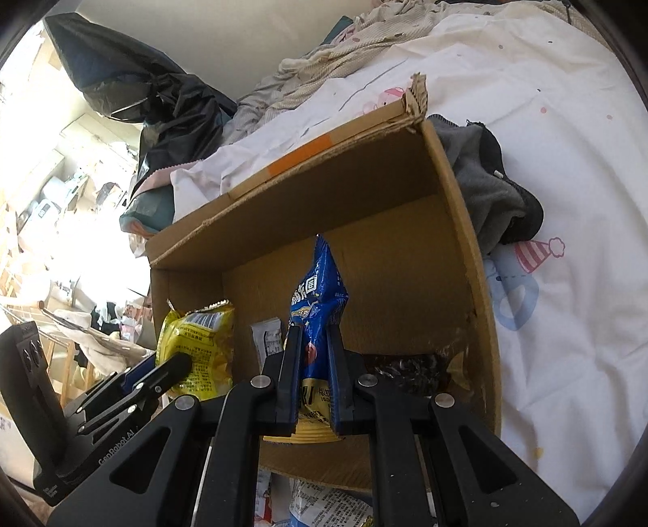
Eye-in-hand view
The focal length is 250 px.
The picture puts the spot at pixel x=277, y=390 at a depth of 7.6cm.
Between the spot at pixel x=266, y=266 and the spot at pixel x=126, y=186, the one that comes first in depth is the spot at pixel x=266, y=266.
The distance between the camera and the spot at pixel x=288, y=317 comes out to 24.7cm.
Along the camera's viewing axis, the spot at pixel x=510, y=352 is 14.0cm out.
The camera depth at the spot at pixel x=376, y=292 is 20.2cm.
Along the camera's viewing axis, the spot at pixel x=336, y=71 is 56.0cm out.
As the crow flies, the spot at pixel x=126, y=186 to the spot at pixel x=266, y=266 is 316.9cm.
